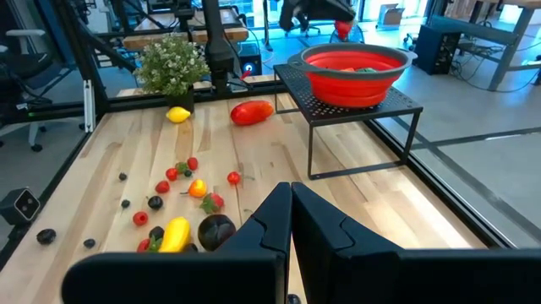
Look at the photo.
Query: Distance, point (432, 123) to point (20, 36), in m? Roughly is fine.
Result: About 3.85 meters.
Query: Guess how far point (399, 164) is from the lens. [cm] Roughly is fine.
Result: About 58 centimeters.
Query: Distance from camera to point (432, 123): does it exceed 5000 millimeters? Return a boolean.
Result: False
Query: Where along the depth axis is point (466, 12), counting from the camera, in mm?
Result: About 3313 millimeters.
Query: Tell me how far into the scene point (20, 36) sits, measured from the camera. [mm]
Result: About 2615 millimeters.
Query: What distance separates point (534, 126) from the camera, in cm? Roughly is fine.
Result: About 216 centimeters.
